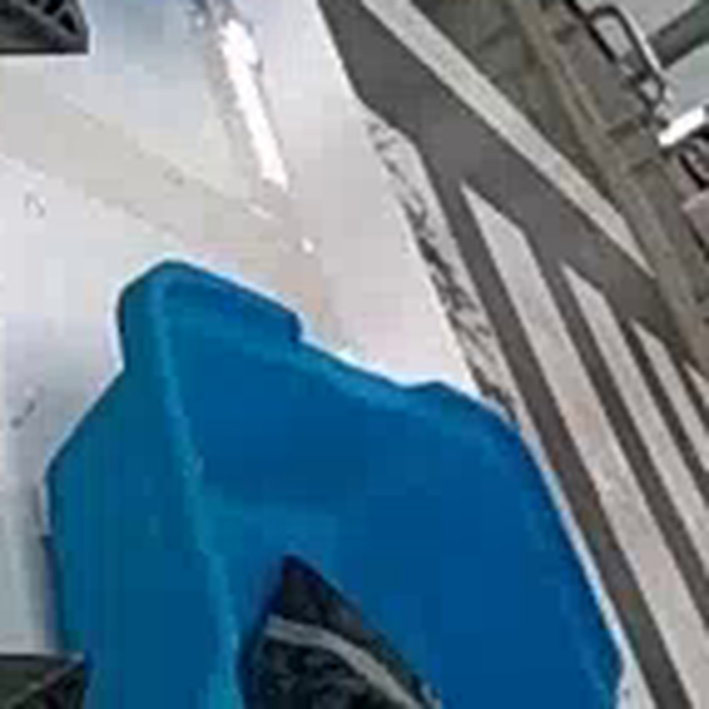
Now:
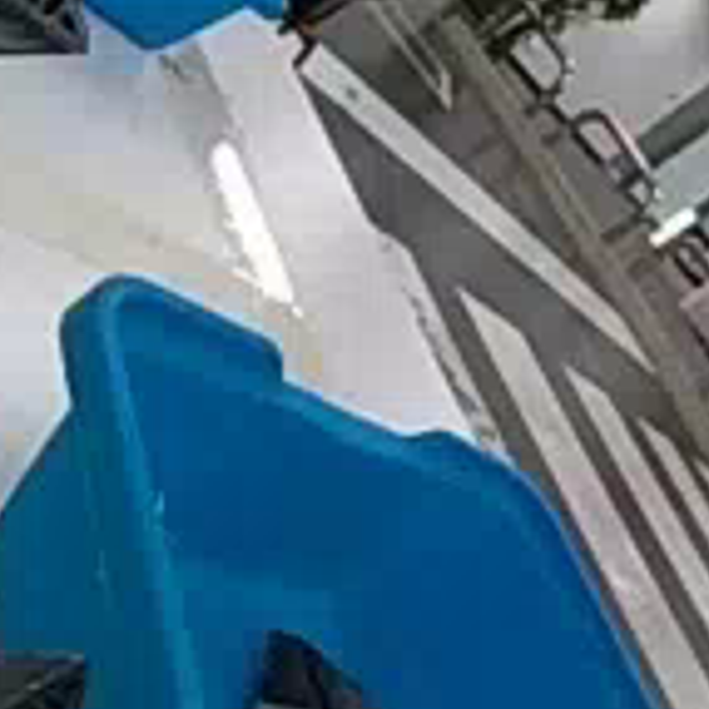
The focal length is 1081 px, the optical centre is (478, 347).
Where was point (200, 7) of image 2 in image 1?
out of view
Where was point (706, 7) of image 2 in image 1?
out of view
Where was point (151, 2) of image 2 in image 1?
out of view
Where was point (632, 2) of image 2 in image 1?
out of view
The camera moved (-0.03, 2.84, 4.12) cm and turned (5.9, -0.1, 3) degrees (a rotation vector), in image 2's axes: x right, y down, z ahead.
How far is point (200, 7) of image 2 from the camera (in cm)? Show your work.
In image 1: out of view, so can't triangulate
Depth by eye ≈ 56.9 cm
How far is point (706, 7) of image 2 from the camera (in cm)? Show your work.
In image 1: out of view, so can't triangulate
Depth by eye ≈ 742.6 cm
